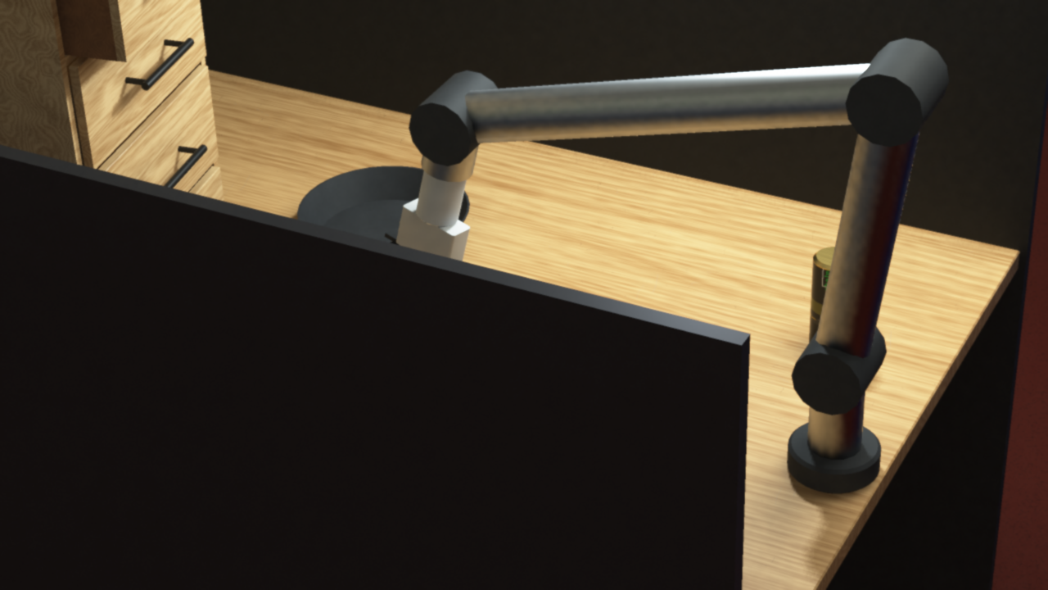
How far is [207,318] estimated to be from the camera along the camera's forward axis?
2.208 metres

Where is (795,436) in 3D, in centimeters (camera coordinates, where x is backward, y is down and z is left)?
(-254.4, 16.6, -32.0)

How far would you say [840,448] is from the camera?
2.495m

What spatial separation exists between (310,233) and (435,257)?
13.1 centimetres

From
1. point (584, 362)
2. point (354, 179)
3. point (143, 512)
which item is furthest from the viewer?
point (354, 179)

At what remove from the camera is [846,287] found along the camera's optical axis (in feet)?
7.784

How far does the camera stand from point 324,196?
306.0cm

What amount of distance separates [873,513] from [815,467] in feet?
2.723

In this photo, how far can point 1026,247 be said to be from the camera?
2932mm

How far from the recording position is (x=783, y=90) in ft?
7.535

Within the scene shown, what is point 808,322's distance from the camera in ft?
9.214

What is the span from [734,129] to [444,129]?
0.367 m

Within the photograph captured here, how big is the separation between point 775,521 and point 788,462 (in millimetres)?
98

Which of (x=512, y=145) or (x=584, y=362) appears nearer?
(x=584, y=362)

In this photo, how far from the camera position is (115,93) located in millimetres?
2583

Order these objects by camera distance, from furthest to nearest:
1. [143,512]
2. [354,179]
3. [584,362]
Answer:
[354,179] → [143,512] → [584,362]

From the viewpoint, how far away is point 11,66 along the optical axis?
2494 millimetres

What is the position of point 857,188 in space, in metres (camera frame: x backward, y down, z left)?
(-2.306, -0.113, -0.356)

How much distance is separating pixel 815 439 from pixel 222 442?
0.691 metres

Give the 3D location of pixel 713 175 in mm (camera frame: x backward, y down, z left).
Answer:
(-3114, -172, -273)

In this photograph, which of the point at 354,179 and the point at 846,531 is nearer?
the point at 846,531

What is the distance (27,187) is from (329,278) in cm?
36.6

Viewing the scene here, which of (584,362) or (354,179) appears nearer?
(584,362)
